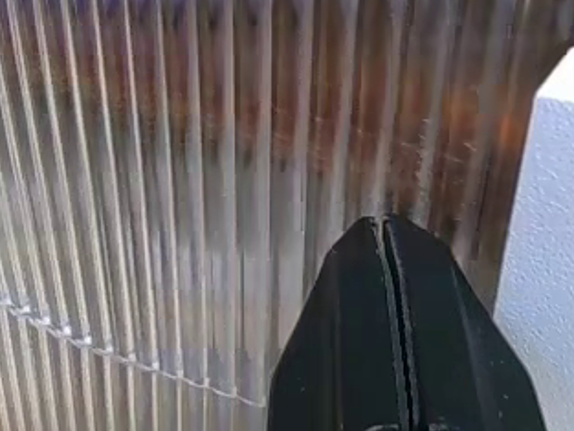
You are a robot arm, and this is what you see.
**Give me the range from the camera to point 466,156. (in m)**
0.114 m

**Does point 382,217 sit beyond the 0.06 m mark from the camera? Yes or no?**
yes

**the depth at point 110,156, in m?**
0.169 m

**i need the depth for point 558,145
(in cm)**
7.7 cm

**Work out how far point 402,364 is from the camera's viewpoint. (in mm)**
77 mm

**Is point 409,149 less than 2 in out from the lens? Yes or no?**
no

